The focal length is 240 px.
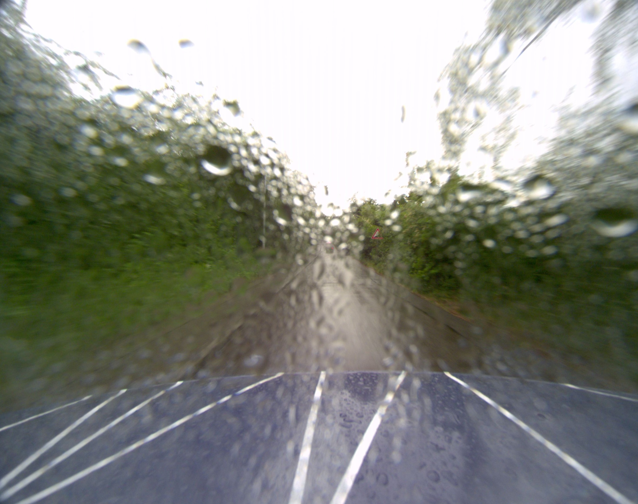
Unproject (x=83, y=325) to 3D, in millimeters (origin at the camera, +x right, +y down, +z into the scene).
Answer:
(-3280, 1027, 3427)

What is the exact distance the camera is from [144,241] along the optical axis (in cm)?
635

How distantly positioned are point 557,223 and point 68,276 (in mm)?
8490

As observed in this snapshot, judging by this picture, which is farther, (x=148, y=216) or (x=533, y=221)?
(x=148, y=216)

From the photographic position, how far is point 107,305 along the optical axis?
12.9ft

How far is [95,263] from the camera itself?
5.14m

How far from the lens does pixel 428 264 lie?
7653mm

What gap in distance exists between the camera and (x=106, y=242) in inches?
208

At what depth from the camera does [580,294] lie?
313 cm

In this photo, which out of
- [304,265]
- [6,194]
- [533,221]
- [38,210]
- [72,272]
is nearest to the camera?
[6,194]

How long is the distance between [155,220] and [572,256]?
9004mm

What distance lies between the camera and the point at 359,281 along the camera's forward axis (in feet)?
37.9

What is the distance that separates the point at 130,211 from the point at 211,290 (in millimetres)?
2901

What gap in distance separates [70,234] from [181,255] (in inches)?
112

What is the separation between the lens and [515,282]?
4886 millimetres

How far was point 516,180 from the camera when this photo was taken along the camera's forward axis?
14.3ft

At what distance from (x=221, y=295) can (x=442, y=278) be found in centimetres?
691

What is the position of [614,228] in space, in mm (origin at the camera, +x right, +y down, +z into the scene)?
(3837, -301, 3024)

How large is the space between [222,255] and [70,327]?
590 cm

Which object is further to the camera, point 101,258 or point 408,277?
point 408,277

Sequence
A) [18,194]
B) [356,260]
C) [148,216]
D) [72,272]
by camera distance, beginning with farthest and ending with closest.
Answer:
[356,260]
[148,216]
[72,272]
[18,194]

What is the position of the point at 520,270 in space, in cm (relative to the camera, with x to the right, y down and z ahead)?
(360, 34, 420)

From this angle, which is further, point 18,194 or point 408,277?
point 408,277
